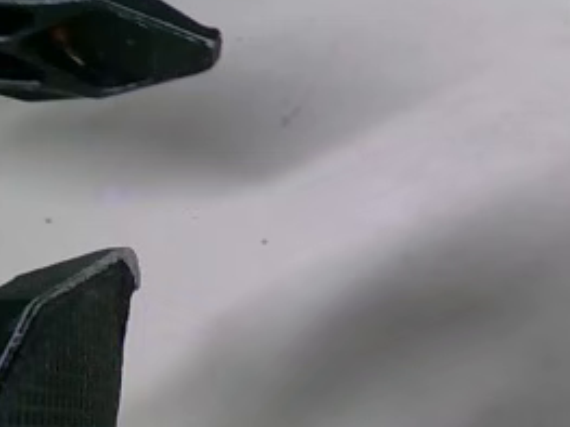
the point at (x=280, y=246) z distance from camera = 17.2 centimeters
the point at (x=326, y=109) observed depth = 19.5 centimeters
the point at (x=278, y=70) depth from viewpoint = 20.5 centimeters
the point at (x=341, y=183) observed depth = 18.1 centimeters
estimated depth of the point at (x=302, y=29) = 21.3 centimeters
depth at the point at (x=358, y=302) = 16.1 centimeters
the point at (x=523, y=102) range from camera = 19.0 centimeters
